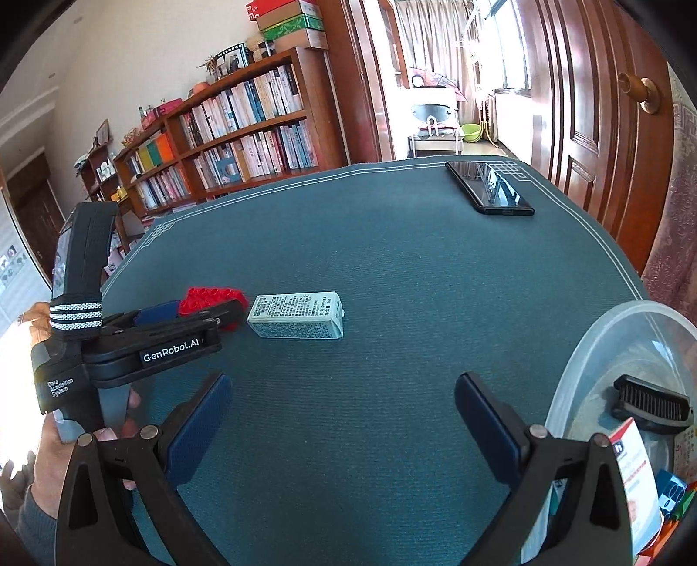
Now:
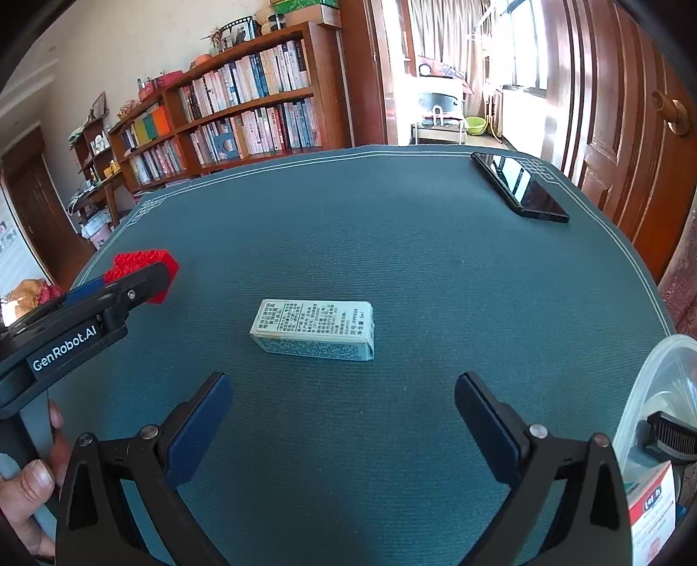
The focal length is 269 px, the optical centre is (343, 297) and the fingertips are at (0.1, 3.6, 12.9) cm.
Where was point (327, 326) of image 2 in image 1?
[303, 310]
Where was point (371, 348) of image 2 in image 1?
[338, 327]
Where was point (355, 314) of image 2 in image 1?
[324, 300]
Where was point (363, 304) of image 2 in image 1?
[330, 293]
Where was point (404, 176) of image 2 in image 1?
[384, 189]
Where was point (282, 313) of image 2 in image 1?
[271, 304]
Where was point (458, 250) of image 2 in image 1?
[424, 249]
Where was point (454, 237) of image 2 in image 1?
[422, 238]
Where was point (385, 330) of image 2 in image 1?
[351, 314]
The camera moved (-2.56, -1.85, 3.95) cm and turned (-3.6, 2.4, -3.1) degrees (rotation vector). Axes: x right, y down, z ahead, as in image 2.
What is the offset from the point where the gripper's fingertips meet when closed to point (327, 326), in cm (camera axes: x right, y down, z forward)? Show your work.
In image 1: (303, 310)
Lens distortion: small
Corrected for the turn = (303, 310) rotated by (3.6, -2.4, 3.1) degrees = (291, 291)
Disparity in x = 291 - 327 = -36 px
Pixels from centre = 291 - 343 = -52 px
Depth = (focal length * move right - pixels from centre * move ahead) / disparity = (269 * (-2.56) - (-52) * 3.95) / (-36) = (-688.64 - (-205.4)) / (-36) = -483.24 / (-36) = 13.4 cm
Right of the camera = (x - centre x) * depth / focal length = (327 - 343) * 13.4 / 269 = -0.8 cm
Down from the camera = (y - centre y) * depth / focal length = (326 - 297) * 13.4 / 269 = 1.4 cm
From the fingertips = (right, down, depth) - fingertips = (-0.8, 1.4, 13.4) - (0.1, 3.6, 12.9) = (-0.9, -2.2, 0.5) cm
Is that point where the fingertips would close? no
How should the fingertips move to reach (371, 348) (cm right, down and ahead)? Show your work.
In image 1: (338, 327)
Lens distortion: small
Corrected for the turn = (338, 327) rotated by (3.6, -2.4, 3.1) degrees = (326, 309)
Disparity in x = 326 - 371 = -45 px
Pixels from centre = 326 - 343 = -17 px
Depth = (focal length * move right - pixels from centre * move ahead) / disparity = (269 * (-2.56) - (-17) * 3.95) / (-45) = (-688.64 - (-67.15)) / (-45) = -621.49 / (-45) = 13.8 cm
Right of the camera = (x - centre x) * depth / focal length = (371 - 343) * 13.8 / 269 = 1.4 cm
Down from the camera = (y - centre y) * depth / focal length = (348 - 297) * 13.8 / 269 = 2.6 cm
From the fingertips = (right, down, depth) - fingertips = (1.4, 2.6, 13.8) - (0.1, 3.6, 12.9) = (1.3, -1.0, 0.9) cm
Is that point where the fingertips would close? maybe
